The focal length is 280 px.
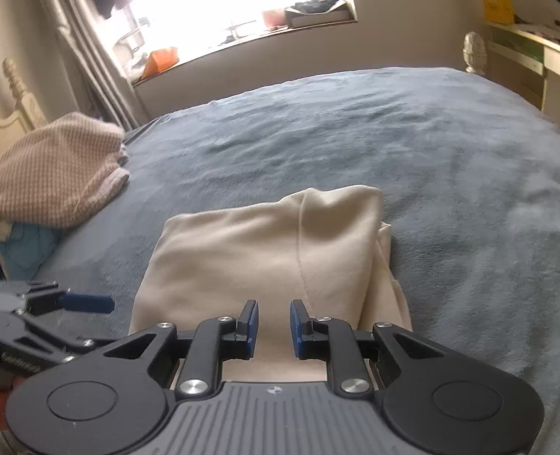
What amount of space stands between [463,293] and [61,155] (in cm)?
80.2

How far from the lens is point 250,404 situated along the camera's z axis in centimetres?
5.0

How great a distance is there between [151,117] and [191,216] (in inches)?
66.41

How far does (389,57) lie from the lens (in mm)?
1186

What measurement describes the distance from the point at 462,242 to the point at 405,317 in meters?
0.114

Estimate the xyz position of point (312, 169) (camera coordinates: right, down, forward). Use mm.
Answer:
(48, -86, 400)

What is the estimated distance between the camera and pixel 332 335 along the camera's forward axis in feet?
0.267

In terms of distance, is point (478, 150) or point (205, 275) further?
point (478, 150)

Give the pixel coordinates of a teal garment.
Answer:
(25, 250)

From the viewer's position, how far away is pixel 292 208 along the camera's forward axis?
0.263 m

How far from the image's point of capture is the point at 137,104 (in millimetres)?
1510

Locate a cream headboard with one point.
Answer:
(32, 109)

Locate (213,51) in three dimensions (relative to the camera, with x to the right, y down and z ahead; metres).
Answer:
(-0.377, -1.020, 1.333)

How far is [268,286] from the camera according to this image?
0.208m

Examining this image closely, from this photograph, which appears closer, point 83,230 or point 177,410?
point 177,410

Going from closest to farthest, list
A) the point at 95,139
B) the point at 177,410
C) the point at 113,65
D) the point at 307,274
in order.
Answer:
1. the point at 177,410
2. the point at 307,274
3. the point at 95,139
4. the point at 113,65

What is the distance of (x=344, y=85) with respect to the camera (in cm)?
64.6

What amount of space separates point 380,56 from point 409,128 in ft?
3.627

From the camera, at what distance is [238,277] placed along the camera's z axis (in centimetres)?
21.8
